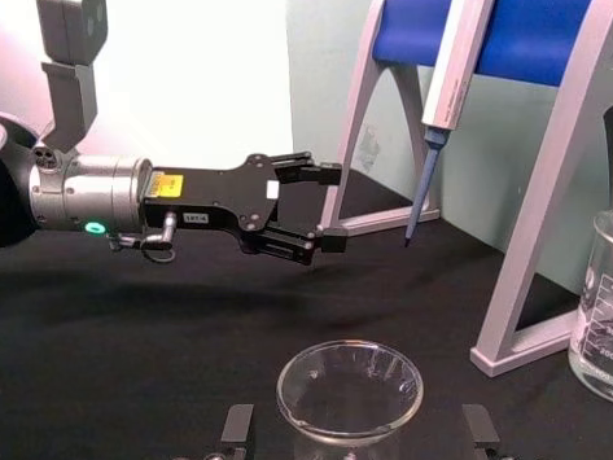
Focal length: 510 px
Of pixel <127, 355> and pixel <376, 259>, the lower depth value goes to pixel <127, 355>.
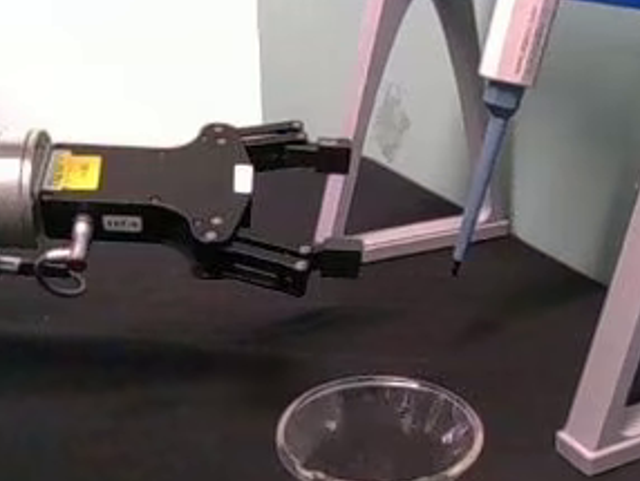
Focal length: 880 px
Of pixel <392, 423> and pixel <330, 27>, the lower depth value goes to pixel <392, 423>.
